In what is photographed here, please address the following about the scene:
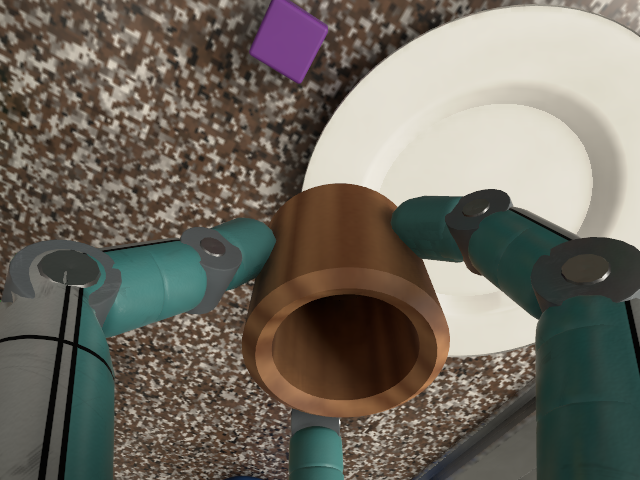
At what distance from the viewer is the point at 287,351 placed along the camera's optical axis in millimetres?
125

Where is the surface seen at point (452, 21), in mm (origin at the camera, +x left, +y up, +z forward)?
(-66, 109, 203)

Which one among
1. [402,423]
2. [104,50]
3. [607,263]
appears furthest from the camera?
[402,423]

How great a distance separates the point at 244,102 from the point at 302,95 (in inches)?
1.38

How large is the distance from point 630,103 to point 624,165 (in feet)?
0.124

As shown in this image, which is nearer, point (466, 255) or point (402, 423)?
point (466, 255)

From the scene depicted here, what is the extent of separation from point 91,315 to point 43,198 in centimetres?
26.1

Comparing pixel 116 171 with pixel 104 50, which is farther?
pixel 116 171

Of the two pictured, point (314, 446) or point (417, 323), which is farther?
point (314, 446)

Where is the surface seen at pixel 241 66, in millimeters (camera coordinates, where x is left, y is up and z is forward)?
(45, 100, 233)

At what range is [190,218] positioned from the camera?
0.283 metres

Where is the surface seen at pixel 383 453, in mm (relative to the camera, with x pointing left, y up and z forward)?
(-65, -218, 415)

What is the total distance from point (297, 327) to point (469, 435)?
0.334m

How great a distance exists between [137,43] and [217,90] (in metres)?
0.049

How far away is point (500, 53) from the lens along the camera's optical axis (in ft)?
0.697

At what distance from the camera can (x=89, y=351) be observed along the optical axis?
63mm

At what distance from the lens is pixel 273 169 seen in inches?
10.39

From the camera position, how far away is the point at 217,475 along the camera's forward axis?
1.442 feet

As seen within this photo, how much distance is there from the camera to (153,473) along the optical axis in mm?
440

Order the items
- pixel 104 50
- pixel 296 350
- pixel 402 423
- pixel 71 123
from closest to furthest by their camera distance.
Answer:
pixel 296 350 → pixel 104 50 → pixel 71 123 → pixel 402 423

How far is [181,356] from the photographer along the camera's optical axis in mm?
350

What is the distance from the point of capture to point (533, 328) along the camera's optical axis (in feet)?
1.003

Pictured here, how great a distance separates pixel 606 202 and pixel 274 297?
255 mm
